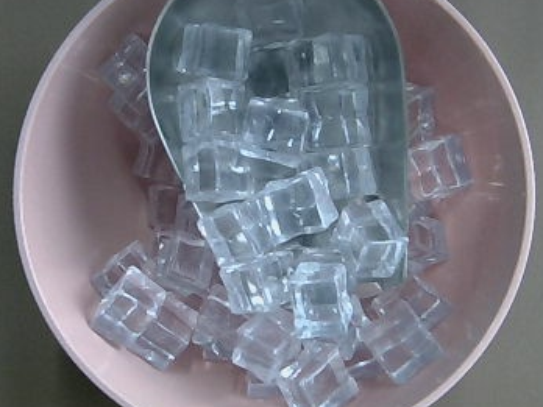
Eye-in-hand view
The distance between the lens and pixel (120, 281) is 30.5 centimetres.
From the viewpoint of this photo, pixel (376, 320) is 30.1 centimetres away.
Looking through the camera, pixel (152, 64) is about 28.1 centimetres away.
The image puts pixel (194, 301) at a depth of 31.3 centimetres.
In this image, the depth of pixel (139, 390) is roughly 28.4 centimetres.
